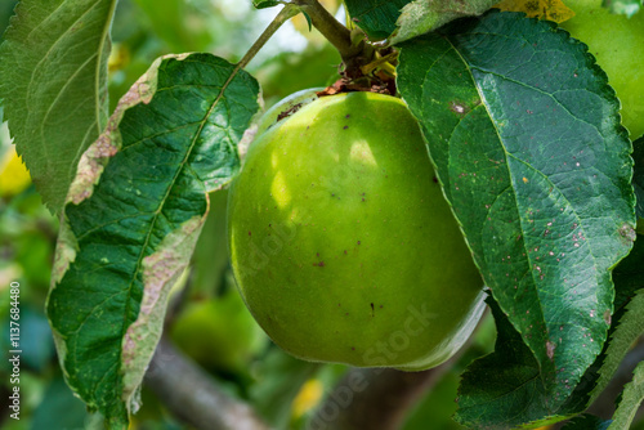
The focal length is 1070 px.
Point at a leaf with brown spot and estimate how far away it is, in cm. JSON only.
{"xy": [142, 222], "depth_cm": 27.3}
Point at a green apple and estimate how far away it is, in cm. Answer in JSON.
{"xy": [352, 240], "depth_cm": 28.2}
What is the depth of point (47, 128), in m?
0.337
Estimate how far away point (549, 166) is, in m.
0.259
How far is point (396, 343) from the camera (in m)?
0.295
